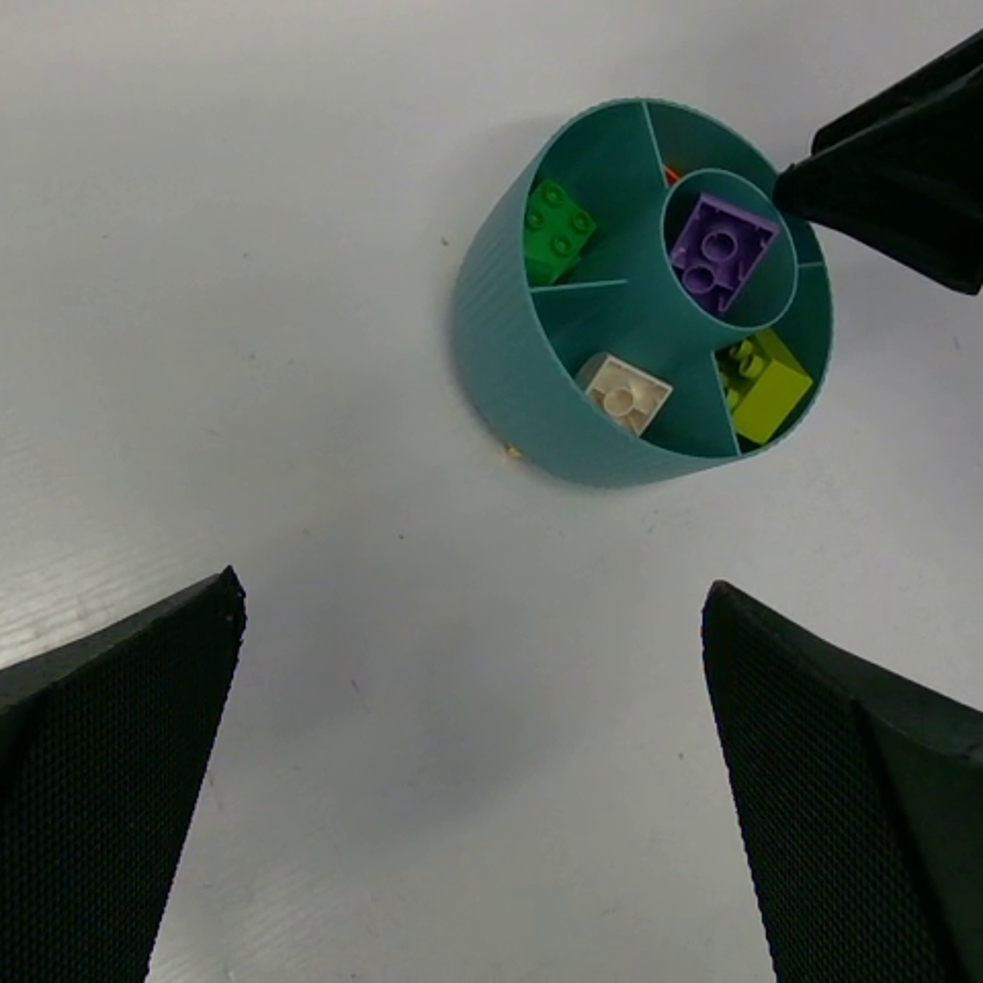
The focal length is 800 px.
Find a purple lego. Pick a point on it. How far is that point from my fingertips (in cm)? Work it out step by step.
Where the fingertips would meet: at (466, 592), depth ~ 14.9 cm
Purple lego: at (721, 246), depth ~ 30.2 cm
Forward = object depth - fingertip depth = 30.2 - 14.9 = 15.3 cm
Right of the fingertips ~ 9.0 cm
Down from the fingertips ~ -11.2 cm
Total distance = sqrt(forward**2 + right**2 + down**2) = sqrt(15.3**2 + 9.0**2 + (-11.2)**2) = 21.0 cm
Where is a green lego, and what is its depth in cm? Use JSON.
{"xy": [558, 230], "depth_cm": 34.4}
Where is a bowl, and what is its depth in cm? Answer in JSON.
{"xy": [523, 392], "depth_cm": 30.8}
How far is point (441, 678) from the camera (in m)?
0.34
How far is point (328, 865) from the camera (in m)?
0.31
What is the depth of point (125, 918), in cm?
10.6
